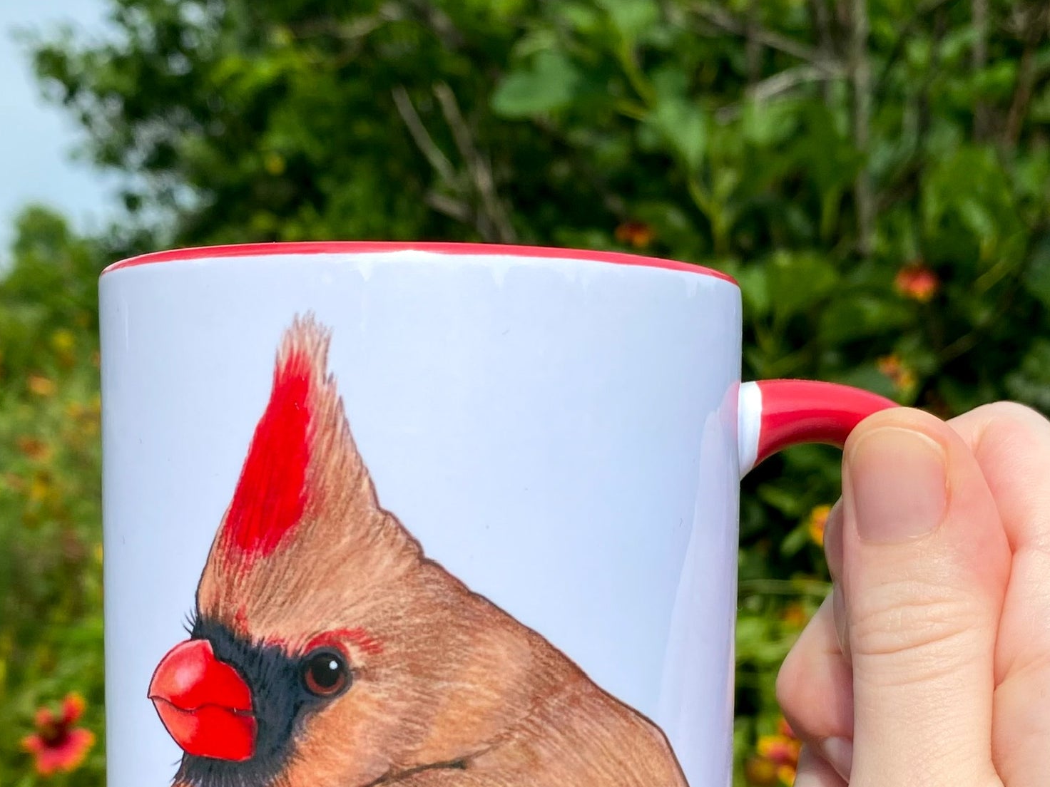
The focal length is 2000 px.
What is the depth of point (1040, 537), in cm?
27.2
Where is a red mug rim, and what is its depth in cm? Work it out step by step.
Position in the image: (412, 248)
Endpoints: (113, 264), (735, 281)
Apparent size = √((735 - 113)² + (281 - 264)²) = 622 px
True size ≈ 7.5 cm
Distance = focal length · true size / apparent size = 2000 · 7.5 / 622 = 24.1 cm
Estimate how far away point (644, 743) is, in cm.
24.9
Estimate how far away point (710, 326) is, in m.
0.253
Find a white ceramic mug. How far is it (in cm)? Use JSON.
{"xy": [428, 667], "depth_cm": 24.1}
